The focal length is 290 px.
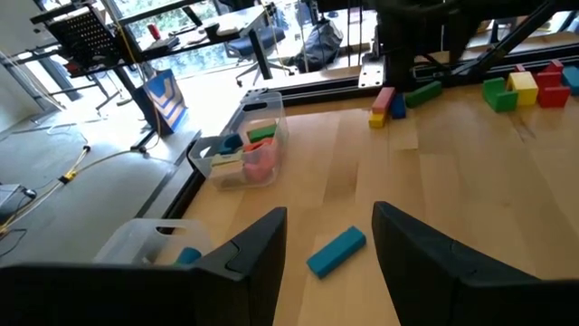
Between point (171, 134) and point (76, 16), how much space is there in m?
1.150

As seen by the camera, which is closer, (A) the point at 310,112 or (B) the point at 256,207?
(B) the point at 256,207

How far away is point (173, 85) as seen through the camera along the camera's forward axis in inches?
116.48

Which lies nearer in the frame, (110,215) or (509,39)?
(509,39)

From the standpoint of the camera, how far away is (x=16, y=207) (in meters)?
2.403

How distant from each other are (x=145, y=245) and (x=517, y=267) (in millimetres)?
453

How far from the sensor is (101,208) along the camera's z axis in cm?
212.5

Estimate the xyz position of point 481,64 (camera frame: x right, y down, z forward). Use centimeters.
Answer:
(35.6, -19.0, 54.3)

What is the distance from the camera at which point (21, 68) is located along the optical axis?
3619 millimetres

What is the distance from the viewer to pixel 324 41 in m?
2.833

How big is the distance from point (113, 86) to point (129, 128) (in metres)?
0.873

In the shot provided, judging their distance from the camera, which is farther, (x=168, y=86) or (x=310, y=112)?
(x=168, y=86)

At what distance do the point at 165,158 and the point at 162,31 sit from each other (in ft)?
3.635

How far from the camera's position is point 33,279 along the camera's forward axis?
0.115 ft

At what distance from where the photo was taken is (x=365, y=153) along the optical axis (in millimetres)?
495

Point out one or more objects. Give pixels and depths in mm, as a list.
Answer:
- blue block [335,251]: 353 mm

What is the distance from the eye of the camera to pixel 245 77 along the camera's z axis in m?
3.362

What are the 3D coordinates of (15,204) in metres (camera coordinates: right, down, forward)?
(-2.291, 0.317, 2.401)
